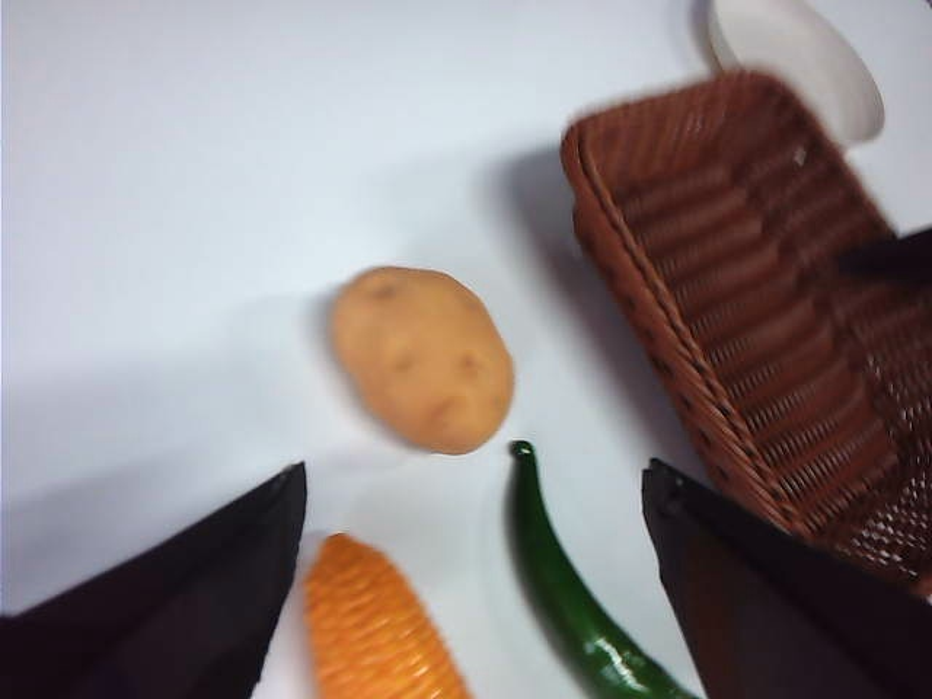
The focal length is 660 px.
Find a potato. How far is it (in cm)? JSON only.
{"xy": [423, 357], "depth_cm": 26.1}
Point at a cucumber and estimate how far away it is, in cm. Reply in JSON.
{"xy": [568, 597], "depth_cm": 28.6}
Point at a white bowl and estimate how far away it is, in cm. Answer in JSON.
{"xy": [803, 57], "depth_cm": 62.2}
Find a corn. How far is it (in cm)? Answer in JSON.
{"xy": [379, 625], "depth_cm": 22.5}
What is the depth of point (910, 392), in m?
0.396
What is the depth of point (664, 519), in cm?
12.0
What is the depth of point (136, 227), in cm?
30.3
